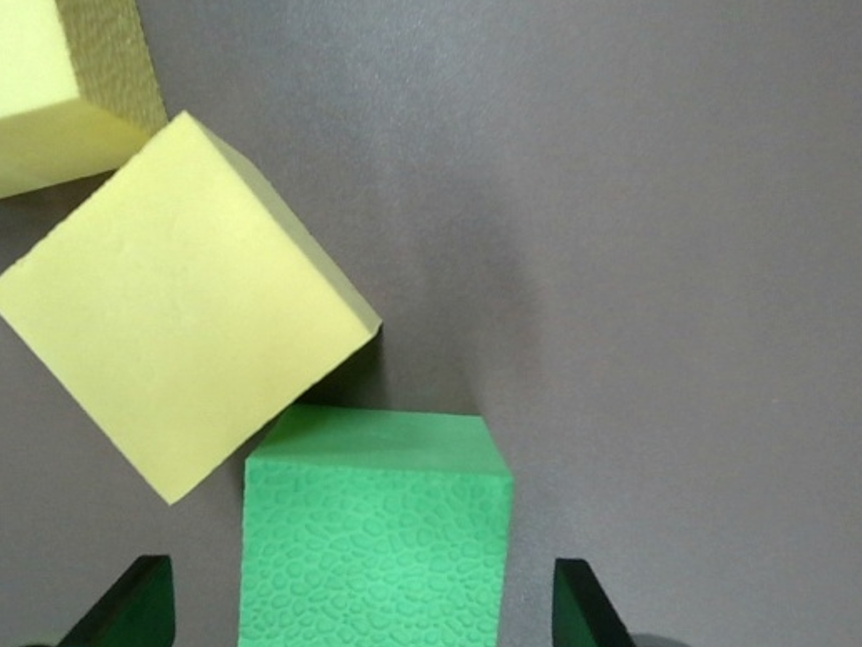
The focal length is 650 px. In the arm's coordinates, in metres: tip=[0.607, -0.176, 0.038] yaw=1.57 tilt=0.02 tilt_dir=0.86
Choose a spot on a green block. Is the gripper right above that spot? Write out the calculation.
Green block: pixel (374, 569)
Going straight down, the gripper lands at: (363, 594)
Gap right in the picture ≈ 0.003 m
Gap up in the picture ≈ 0.016 m
Picture right, in the arm's axes = (cos(yaw), sin(yaw)) = (cos(1.57), sin(1.57)) = (0.001, 1.000)
Picture up, in the arm's axes = (-sin(yaw), cos(yaw)) = (-1.000, 0.001)
Move = gap right × picture right + gap up × picture up = 0.003 × (0.001, 1.000) + 0.016 × (-1.000, 0.001) = (-0.016, 0.003) m
New position = tip + move = (0.607, -0.176) + (-0.016, 0.003) = (0.591, -0.173) m
Distance to move = √((-0.016)² + 0.003²) = 0.016 m
Lined up (within 0.02 m)? 0.016 < 0.02, so yes
